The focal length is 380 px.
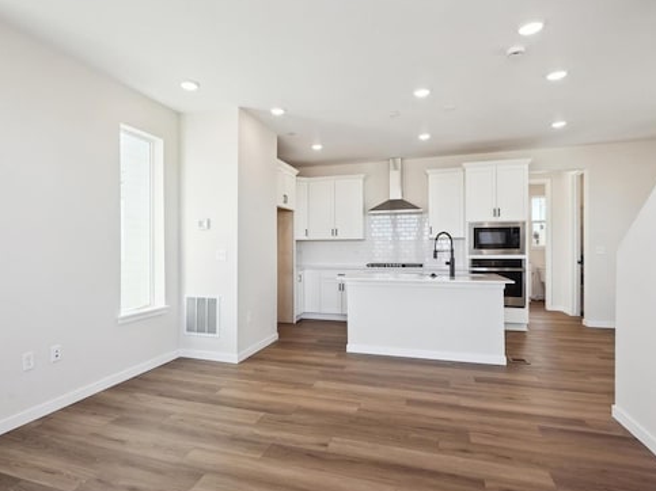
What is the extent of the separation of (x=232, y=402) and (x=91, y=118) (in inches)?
104

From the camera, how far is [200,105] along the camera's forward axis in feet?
13.0

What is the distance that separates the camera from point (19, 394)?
2.55 meters

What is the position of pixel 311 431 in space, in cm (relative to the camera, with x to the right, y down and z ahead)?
(-12, 125, 260)

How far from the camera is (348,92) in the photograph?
3773 millimetres

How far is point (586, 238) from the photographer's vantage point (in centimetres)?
625

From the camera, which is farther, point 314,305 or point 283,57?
point 314,305

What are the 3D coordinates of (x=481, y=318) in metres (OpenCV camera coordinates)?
(1.63, 0.77, 4.24)

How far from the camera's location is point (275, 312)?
5050 mm

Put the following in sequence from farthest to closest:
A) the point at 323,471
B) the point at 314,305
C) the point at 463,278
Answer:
the point at 314,305 → the point at 463,278 → the point at 323,471

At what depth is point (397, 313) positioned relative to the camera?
4.48 m

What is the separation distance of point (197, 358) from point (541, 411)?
129 inches

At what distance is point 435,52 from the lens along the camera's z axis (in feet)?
9.82

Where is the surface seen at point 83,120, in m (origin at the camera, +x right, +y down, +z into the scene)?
(-2.04, -1.05, 3.01)

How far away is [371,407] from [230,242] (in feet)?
7.09

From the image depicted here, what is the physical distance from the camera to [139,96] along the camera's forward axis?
3.62 meters

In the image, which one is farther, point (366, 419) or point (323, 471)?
point (366, 419)

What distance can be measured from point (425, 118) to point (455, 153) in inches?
79.2

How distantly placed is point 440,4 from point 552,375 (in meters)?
3.45

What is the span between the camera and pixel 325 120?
14.9 feet

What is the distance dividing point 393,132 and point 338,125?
2.68ft

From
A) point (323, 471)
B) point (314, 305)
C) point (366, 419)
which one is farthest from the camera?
point (314, 305)
